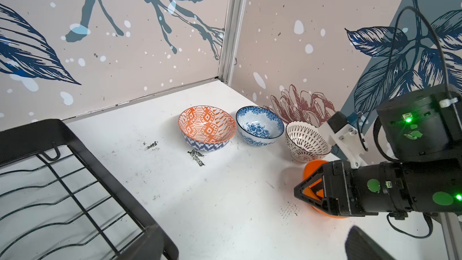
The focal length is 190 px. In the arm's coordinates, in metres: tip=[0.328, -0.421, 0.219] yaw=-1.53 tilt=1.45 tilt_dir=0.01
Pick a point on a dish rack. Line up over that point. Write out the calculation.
Dish rack: at (74, 241)
Going straight down, the gripper lands: below the image
Gap right in the image: about -0.180 m
Gap up in the image: about 0.076 m
Image right, in the arm's axes = (cos(yaw), sin(yaw)) = (cos(-1.53), sin(-1.53)) = (0.041, -0.999)
Image up, in the arm's axes = (-sin(yaw), cos(yaw)) = (0.999, 0.041)
Move = gap right * image right + gap up * image up = -0.180 * (0.041, -0.999) + 0.076 * (0.999, 0.041) = (0.069, 0.183) m
Goal = tip + move = (0.328, -0.421) + (0.069, 0.183) = (0.397, -0.238) m
Length of the move = sqrt(0.069^2 + 0.183^2) = 0.196 m
Already lined up (within 0.02 m)? 0.196 >= 0.02, so no
